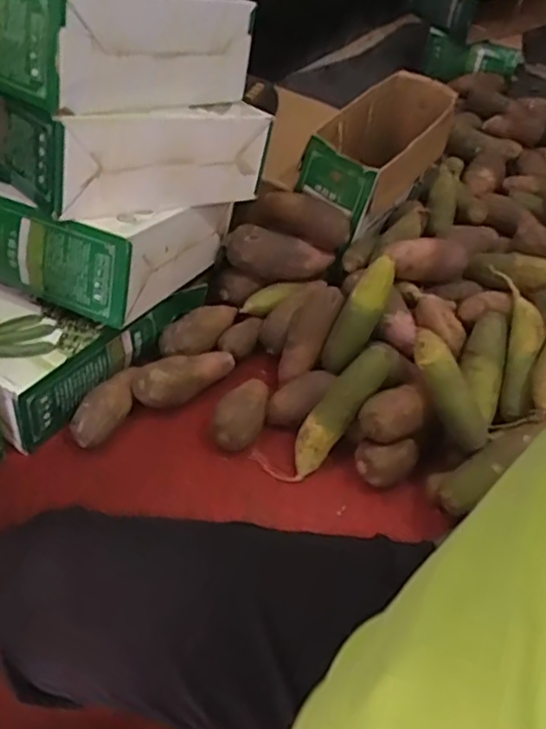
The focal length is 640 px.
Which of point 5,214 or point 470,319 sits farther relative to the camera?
point 470,319

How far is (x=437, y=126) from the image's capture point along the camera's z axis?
129.0 centimetres

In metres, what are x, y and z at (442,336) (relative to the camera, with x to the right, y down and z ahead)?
(0.254, -0.043, 0.973)

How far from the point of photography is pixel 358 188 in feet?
3.563

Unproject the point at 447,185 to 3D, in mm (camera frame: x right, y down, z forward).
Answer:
(389, -398, 1426)

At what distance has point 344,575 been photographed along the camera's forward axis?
47.9 cm

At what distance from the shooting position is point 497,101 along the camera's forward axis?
1.890 meters

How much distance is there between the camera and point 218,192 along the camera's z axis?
1.008m

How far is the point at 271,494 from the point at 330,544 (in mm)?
464

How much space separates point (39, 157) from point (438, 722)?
80.8 centimetres

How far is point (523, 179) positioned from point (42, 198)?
112.0 cm

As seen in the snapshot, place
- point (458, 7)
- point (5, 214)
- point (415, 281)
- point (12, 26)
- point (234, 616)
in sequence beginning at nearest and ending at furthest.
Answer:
1. point (234, 616)
2. point (12, 26)
3. point (5, 214)
4. point (415, 281)
5. point (458, 7)

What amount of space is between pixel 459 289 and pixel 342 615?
0.761 meters

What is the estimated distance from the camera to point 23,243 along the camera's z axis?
2.898 ft

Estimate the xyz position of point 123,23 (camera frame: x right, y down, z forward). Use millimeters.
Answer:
(-188, -428, 782)

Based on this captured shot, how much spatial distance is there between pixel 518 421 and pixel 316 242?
48.1cm

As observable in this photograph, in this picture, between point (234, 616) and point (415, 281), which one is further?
point (415, 281)

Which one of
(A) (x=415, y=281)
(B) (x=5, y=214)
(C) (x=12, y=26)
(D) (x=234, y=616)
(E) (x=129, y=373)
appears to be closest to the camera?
(D) (x=234, y=616)

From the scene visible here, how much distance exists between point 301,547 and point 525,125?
1.475m

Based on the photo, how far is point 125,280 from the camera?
87.4cm

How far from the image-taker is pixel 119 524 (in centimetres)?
46.5

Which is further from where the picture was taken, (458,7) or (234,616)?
(458,7)

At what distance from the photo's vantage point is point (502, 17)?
1.849 meters
